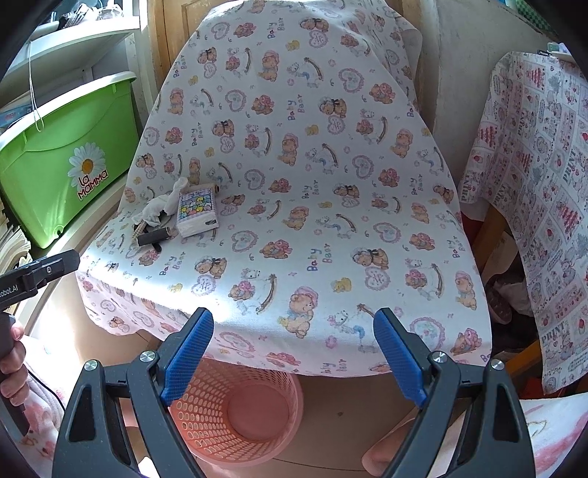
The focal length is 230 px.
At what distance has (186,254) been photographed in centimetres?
24.9

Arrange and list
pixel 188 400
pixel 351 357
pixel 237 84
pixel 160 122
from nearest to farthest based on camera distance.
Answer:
pixel 351 357, pixel 237 84, pixel 160 122, pixel 188 400

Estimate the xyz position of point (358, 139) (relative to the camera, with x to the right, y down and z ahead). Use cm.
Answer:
(9.4, -15.8, 29.3)

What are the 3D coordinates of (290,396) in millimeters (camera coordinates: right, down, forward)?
(-7, 312, 401)

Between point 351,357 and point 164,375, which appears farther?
point 351,357

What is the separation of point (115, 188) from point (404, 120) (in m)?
0.60

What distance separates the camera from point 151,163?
0.33m

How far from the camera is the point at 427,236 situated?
0.784ft

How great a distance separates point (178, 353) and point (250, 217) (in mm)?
232

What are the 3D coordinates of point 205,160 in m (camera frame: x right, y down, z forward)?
(-0.147, -0.146, 0.338)

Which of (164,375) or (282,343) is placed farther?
(282,343)

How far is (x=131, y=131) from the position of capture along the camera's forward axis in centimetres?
43.2

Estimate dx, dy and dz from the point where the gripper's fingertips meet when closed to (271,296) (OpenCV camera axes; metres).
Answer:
(-0.022, 0.008, 0.070)

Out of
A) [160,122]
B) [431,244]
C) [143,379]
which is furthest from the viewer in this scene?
[160,122]

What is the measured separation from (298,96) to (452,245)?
28.3cm

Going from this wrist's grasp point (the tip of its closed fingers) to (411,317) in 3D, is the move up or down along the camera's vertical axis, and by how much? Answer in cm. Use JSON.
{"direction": "down", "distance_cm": 2.3}

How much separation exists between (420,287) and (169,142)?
1.407 ft

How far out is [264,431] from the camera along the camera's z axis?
0.41m

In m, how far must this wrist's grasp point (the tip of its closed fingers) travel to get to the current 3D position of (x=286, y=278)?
0.08

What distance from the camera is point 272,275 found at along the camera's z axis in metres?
0.22

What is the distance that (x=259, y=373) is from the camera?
48.4cm

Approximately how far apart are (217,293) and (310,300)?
9.0 cm

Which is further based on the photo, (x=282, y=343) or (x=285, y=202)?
(x=285, y=202)

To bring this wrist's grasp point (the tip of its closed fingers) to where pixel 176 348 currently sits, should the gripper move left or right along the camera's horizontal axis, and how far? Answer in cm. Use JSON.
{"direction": "left", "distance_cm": 4.8}

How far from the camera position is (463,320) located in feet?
0.51

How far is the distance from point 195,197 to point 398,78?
419 millimetres

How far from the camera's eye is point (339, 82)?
24.1 centimetres
